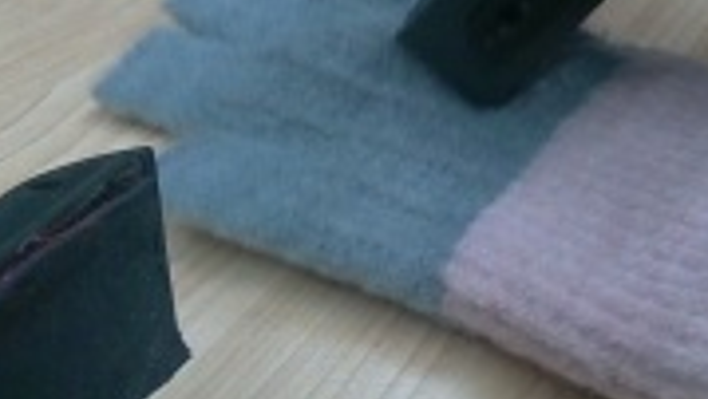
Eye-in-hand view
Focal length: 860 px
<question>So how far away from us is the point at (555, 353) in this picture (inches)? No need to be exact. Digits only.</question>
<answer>5</answer>
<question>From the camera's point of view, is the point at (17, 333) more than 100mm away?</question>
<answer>No.</answer>
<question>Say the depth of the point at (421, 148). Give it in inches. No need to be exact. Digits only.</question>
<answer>7</answer>
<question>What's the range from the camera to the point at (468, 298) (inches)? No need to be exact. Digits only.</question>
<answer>6</answer>
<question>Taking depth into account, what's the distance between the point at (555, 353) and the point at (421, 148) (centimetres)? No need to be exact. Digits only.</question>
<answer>5</answer>
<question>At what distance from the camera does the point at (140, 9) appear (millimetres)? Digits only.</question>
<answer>243</answer>
